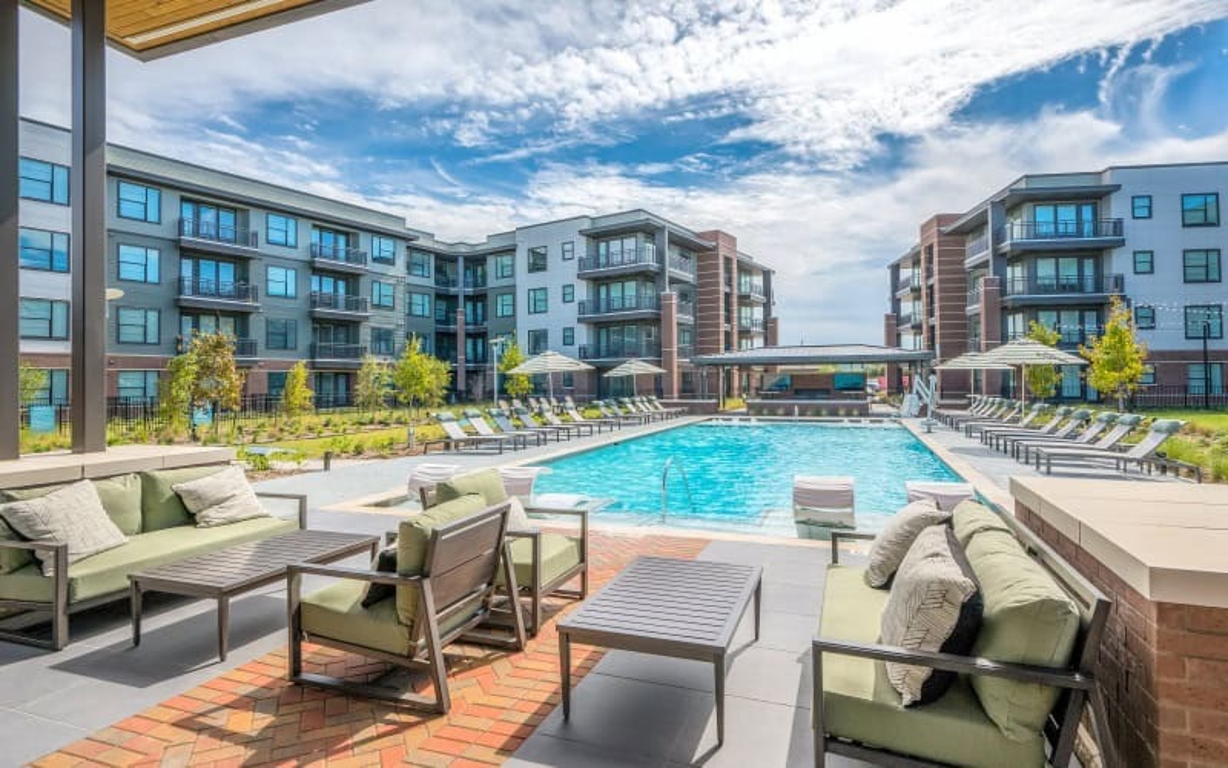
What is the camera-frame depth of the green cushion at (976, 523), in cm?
335.0
